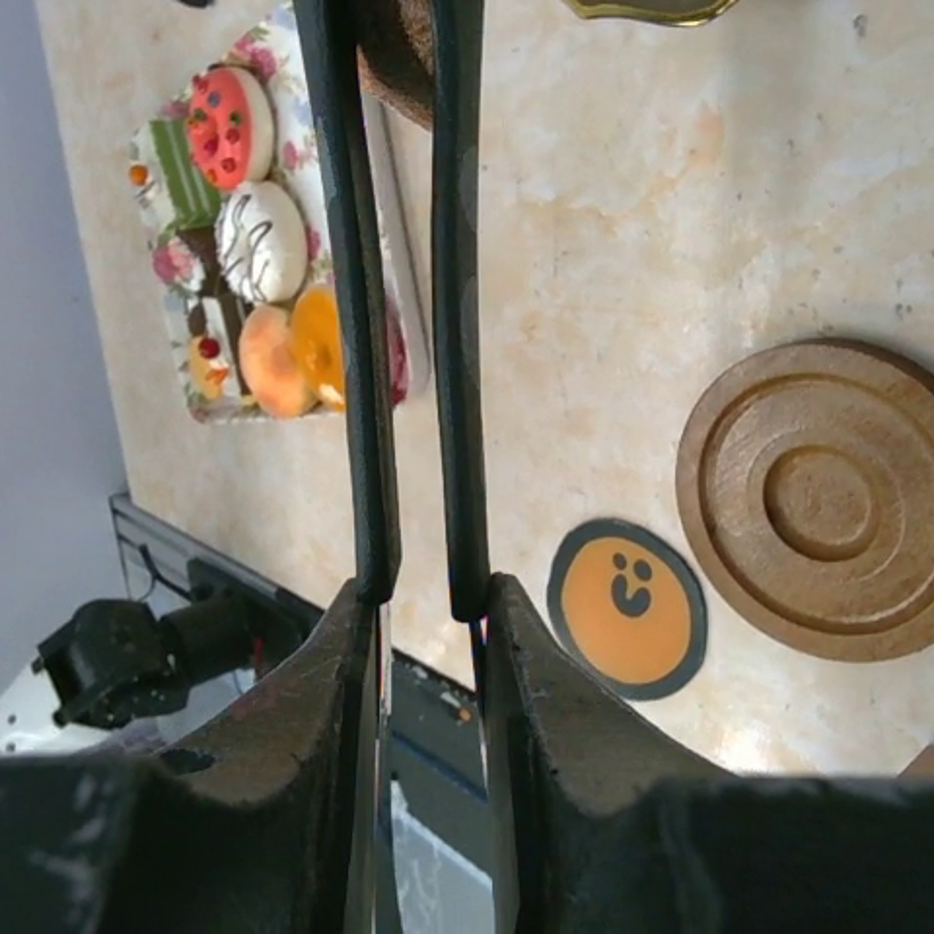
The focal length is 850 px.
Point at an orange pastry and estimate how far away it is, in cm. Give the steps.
Pixel: (314, 325)
Opposite edges: (310, 289), (324, 403)
Span in the image = sqrt((324 - 310)^2 + (403 - 289)^2) = 115 px
Physical span ≈ 6.0 cm
Depth = focal length * physical span / span in the image = 850 * 6.0 / 115 = 44.3 cm
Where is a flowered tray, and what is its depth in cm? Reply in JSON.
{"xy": [269, 47], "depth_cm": 46.3}
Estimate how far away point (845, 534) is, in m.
0.28
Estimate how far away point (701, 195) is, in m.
0.29
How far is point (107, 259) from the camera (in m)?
0.75
